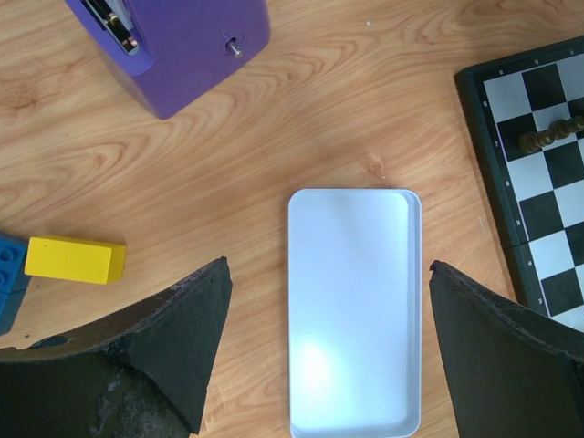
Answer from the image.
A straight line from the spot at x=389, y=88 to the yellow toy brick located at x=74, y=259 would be 25.2 cm long.
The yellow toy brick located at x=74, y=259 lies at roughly 26.8 cm from the camera.
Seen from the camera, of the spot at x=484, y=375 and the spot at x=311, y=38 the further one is the spot at x=311, y=38.
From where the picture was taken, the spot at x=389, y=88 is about 30.1 cm away.
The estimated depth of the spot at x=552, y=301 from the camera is 29.0 cm.
